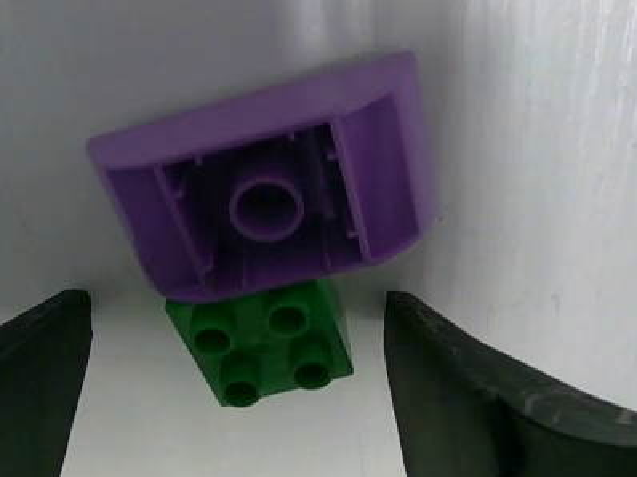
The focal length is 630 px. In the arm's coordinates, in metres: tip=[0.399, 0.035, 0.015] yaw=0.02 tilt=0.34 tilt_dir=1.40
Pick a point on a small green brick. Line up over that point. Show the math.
Small green brick: pixel (269, 343)
Where the gripper would land: (234, 304)
Gap right in the image ≈ 0.007 m
Gap up in the image ≈ 0.003 m
Image right, in the arm's axes = (cos(yaw), sin(yaw)) = (cos(0.02), sin(0.02)) = (1.000, 0.020)
Image up, in the arm's axes = (-sin(yaw), cos(yaw)) = (-0.020, 1.000)
Move = gap right · image right + gap up · image up = 0.007 · (1.000, 0.020) + 0.003 · (-0.020, 1.000) = (0.007, 0.003) m
Target = tip + move = (0.399, 0.035) + (0.007, 0.003) = (0.406, 0.038) m
Length of the move = √(0.007² + 0.003²) = 0.008 m
Lined up before moving (within 0.02 m)? 0.008 < 0.02, so yes
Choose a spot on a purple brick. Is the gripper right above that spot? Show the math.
Purple brick: pixel (269, 188)
Where the gripper would land: (234, 304)
Gap right in the image ≈ 0.008 m
Gap up in the image ≈ 0.038 m
Image right, in the arm's axes = (cos(yaw), sin(yaw)) = (cos(0.02), sin(0.02)) = (1.000, 0.020)
Image up, in the arm's axes = (-sin(yaw), cos(yaw)) = (-0.020, 1.000)
Move = gap right · image right + gap up · image up = 0.008 · (1.000, 0.020) + 0.038 · (-0.020, 1.000) = (0.007, 0.038) m
Target = tip + move = (0.399, 0.035) + (0.007, 0.038) = (0.406, 0.073) m
Length of the move = √(0.007² + 0.038²) = 0.039 m
Lined up (within 0.02 m)? 0.039 ≥ 0.02, so no
